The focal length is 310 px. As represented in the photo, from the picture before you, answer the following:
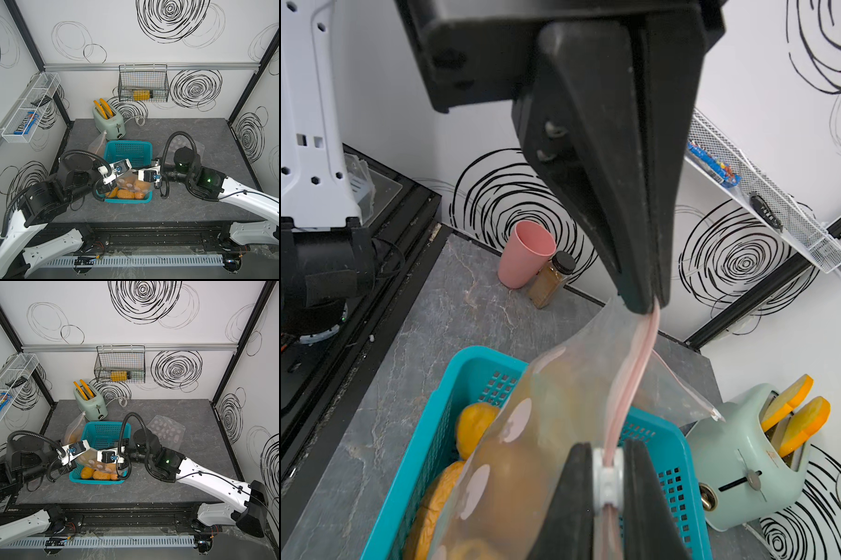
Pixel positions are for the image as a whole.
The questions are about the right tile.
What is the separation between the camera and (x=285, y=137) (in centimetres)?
28.4

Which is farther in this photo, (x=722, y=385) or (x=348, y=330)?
(x=722, y=385)

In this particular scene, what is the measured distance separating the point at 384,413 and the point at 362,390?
0.117 feet

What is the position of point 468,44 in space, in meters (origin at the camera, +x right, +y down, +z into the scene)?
(-0.020, -0.049, 0.073)

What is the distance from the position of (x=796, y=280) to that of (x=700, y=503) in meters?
0.555

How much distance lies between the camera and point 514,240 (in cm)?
53.8

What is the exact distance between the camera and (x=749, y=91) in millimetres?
473

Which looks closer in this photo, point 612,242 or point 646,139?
point 646,139

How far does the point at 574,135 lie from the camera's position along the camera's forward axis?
0.082m

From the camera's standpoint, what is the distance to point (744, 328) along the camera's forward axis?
2.525ft

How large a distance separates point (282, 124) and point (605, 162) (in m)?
0.315

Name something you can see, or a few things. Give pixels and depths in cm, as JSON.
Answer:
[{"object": "pink zip strip", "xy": [635, 369], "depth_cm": 9.3}, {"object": "white slider", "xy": [606, 484], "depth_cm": 7.9}]

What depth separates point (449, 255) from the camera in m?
0.577

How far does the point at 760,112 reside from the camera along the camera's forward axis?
0.490 meters

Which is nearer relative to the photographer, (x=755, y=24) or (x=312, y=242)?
(x=312, y=242)

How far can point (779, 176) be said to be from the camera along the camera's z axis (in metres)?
0.553

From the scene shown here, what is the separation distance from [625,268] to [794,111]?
0.604 meters

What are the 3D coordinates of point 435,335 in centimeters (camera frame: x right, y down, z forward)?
(-17.3, 7.4, 47.4)
